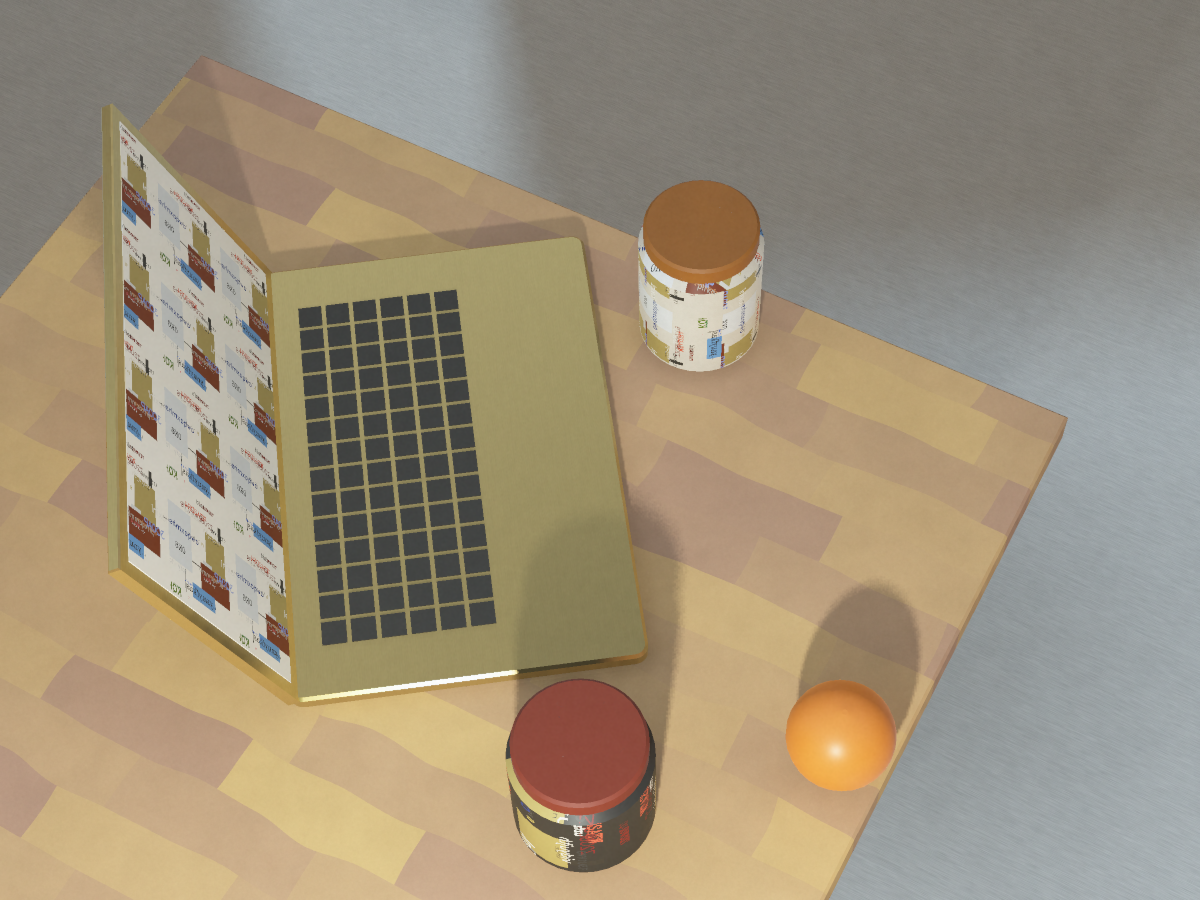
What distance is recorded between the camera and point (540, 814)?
1.230 metres

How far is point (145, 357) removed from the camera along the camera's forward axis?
50.71 inches

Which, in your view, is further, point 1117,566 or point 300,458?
point 1117,566

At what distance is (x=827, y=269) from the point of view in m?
2.375

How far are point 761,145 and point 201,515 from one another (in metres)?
1.307

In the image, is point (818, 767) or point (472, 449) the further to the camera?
point (472, 449)

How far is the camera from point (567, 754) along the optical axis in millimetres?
1228

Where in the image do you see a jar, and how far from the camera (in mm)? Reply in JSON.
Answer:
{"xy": [700, 275], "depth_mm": 1386}

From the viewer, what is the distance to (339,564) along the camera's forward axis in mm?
1397

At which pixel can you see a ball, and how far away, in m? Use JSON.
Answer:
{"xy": [841, 735], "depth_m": 1.270}

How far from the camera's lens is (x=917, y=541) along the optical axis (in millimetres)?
1409

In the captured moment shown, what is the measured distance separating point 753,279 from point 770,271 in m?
0.969

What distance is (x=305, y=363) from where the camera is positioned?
1479 mm

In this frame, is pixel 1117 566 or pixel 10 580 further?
pixel 1117 566

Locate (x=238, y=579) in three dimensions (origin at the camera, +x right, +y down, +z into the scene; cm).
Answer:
(-22.1, 7.9, 131.7)

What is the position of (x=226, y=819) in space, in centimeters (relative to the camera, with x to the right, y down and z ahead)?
(-22.9, 22.6, 132.0)

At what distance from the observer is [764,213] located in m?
2.418

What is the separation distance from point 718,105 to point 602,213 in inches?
8.08

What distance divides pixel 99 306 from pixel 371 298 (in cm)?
19.5
